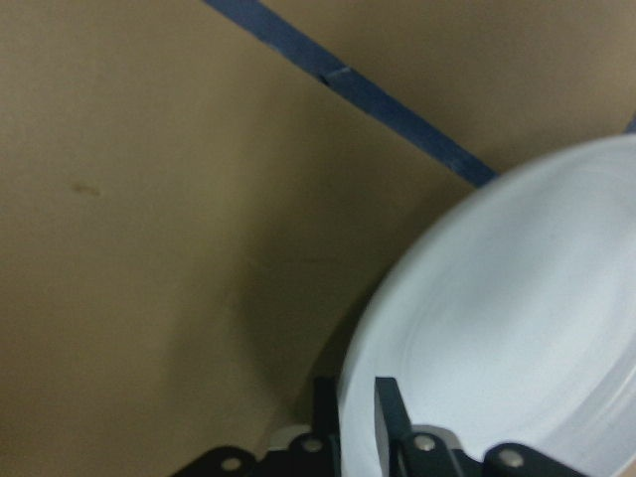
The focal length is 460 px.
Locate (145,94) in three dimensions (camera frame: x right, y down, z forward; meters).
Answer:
(-0.060, -0.050, 0.158)

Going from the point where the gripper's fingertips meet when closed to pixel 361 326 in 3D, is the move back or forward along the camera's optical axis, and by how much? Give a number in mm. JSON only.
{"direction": "forward", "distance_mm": 23}

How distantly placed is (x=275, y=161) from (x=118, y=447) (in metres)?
0.129

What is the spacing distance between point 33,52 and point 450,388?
0.693 feet

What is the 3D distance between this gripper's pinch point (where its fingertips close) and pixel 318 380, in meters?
0.018

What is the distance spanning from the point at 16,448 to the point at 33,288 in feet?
0.206

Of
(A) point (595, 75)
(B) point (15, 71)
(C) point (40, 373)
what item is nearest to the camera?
(B) point (15, 71)

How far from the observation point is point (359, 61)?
0.177 meters

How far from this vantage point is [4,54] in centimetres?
14.2

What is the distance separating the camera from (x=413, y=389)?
209 mm

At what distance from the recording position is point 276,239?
183 mm

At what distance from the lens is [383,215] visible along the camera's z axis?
195 millimetres

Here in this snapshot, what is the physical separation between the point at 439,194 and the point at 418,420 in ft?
0.343

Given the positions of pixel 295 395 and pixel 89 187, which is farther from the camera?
pixel 295 395

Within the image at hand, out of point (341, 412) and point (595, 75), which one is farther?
point (595, 75)

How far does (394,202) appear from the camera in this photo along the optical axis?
196 millimetres

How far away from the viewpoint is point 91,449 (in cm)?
17.9

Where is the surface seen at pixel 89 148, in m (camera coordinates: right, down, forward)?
(-0.078, -0.031, 0.156)

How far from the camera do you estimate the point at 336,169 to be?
0.184m

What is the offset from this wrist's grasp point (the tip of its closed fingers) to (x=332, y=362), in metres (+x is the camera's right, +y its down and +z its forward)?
(-0.007, -0.003, 0.044)

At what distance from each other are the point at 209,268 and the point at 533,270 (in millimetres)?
143

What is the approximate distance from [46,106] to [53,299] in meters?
0.066

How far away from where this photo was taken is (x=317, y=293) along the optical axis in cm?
19.4

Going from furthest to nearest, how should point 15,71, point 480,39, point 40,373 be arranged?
point 480,39, point 40,373, point 15,71

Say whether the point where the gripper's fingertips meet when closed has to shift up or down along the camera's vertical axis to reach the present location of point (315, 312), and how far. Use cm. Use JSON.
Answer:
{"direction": "up", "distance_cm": 2.7}

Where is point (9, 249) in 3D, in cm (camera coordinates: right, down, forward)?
(-10.5, 0.3, 15.5)

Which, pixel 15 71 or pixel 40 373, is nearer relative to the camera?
pixel 15 71
